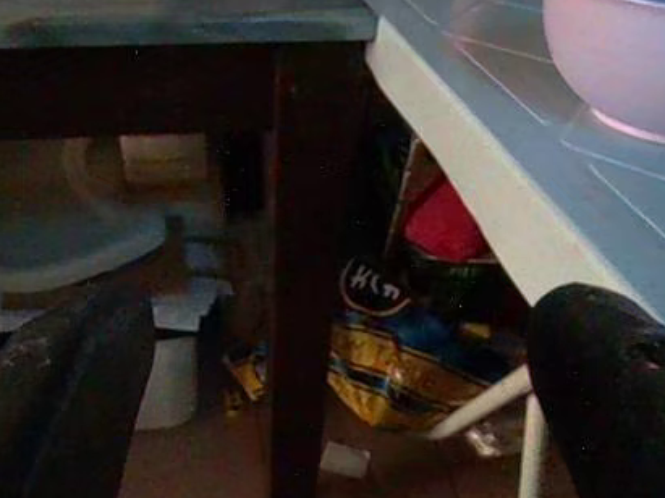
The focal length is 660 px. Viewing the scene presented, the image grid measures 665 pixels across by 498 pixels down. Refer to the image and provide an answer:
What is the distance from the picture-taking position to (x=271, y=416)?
0.70m

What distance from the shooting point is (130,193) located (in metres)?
0.92

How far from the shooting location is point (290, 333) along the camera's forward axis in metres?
0.61

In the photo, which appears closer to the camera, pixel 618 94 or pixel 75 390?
pixel 75 390

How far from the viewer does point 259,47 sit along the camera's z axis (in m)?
0.45

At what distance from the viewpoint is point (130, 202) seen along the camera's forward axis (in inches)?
35.61

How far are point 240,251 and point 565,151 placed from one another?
66.7 centimetres

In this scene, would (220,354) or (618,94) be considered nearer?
(618,94)

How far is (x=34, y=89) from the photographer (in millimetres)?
423

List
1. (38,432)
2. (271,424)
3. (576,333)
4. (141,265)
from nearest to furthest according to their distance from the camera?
(38,432), (576,333), (271,424), (141,265)

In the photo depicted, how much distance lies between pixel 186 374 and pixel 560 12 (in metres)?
0.72

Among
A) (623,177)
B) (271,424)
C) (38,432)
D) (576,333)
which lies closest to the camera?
(38,432)

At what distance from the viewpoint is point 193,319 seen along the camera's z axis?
82.9 centimetres

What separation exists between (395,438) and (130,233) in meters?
0.48

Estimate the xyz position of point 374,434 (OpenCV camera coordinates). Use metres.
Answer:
(0.062, 0.276, 0.969)

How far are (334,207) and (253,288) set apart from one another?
0.37m

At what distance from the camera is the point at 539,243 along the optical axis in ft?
0.82

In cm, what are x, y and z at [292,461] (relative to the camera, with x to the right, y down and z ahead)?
(-4.7, 24.6, 74.5)

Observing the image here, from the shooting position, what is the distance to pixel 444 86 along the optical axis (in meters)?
0.34

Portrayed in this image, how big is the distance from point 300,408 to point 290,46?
397 mm

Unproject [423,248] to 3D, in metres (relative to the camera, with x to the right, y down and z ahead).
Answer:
(0.122, 0.000, 0.904)

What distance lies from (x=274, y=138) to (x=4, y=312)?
494mm

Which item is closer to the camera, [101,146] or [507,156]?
[507,156]
